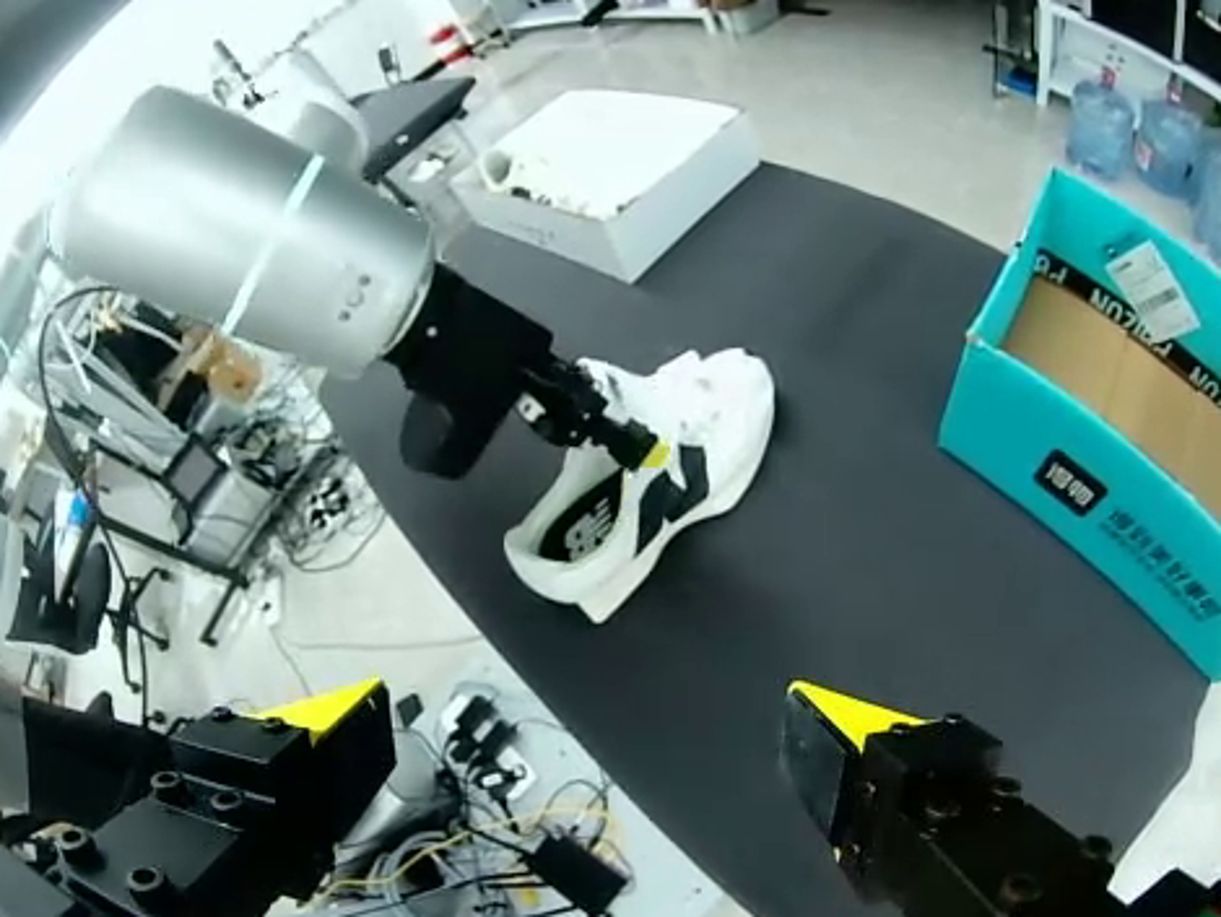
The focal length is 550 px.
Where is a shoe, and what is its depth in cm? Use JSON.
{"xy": [624, 536], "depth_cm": 43.1}
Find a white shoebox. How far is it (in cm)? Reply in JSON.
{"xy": [606, 172], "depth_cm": 62.6}
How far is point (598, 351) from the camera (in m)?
0.618
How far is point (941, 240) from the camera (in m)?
0.505
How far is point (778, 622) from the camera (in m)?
0.432
